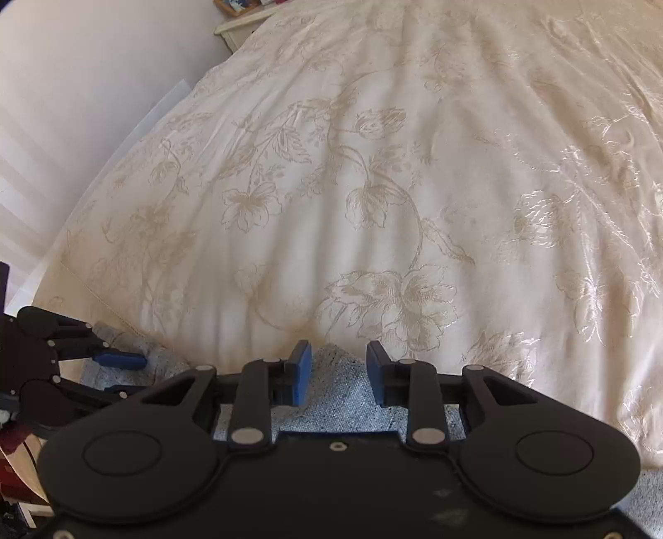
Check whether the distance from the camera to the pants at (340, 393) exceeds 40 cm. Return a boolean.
False
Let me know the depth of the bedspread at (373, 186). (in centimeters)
Around 26.4 cm
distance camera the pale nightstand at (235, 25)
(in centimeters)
Around 113.2 cm
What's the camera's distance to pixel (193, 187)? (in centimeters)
Around 34.6 cm
